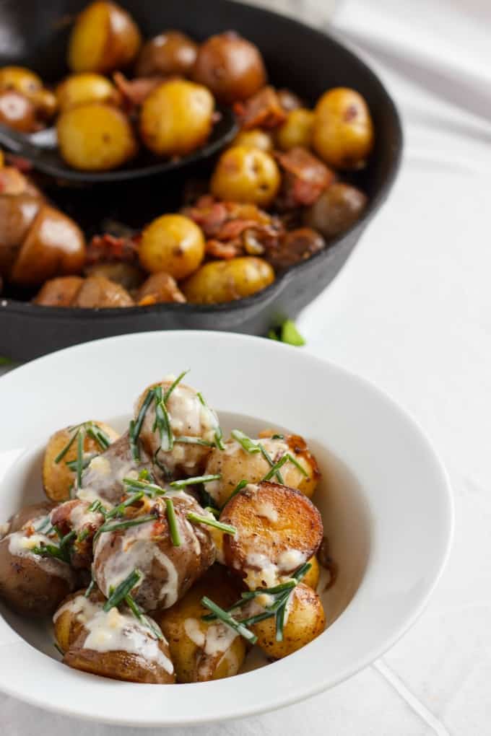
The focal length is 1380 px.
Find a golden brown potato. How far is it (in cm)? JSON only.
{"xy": [203, 636], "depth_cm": 42.3}
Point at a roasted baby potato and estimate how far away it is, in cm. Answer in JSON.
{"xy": [155, 552], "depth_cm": 41.0}
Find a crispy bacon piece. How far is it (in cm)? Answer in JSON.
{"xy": [302, 177], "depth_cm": 67.4}
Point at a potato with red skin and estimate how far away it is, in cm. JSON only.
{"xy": [270, 532], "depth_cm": 43.3}
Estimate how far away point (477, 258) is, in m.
0.70
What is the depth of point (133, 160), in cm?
71.7
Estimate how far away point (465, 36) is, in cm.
91.4
